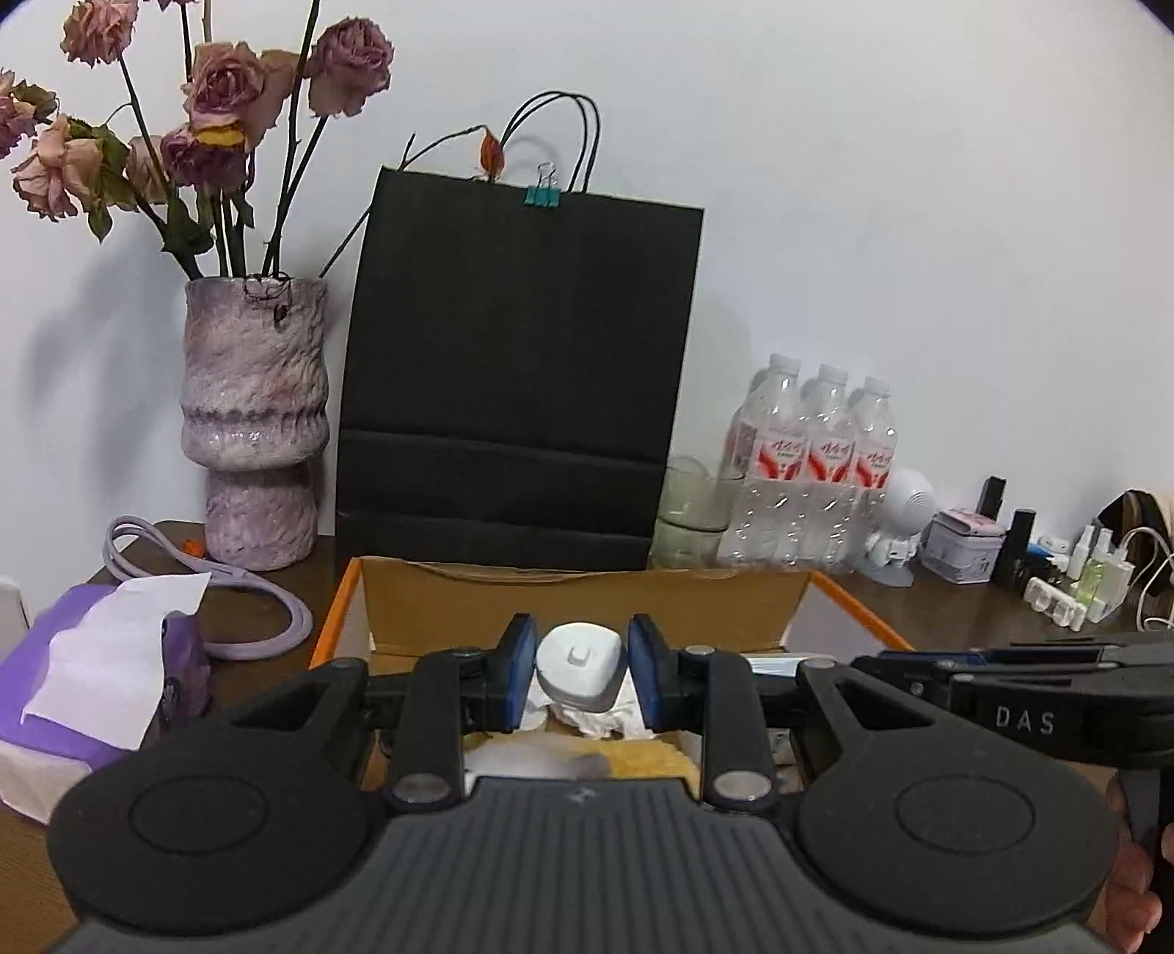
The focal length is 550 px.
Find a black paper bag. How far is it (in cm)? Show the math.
Location: (515, 352)
Opposite edges: (346, 361), (675, 402)
Size in the image = √((675 - 346)² + (402 - 361)²) = 332 px
Real size ≈ 24.9 cm
Depth = focal length · real size / size in the image = 550 · 24.9 / 332 = 41.2 cm
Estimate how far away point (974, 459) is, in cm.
64.0
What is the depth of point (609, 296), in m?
0.391
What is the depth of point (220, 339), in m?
0.329
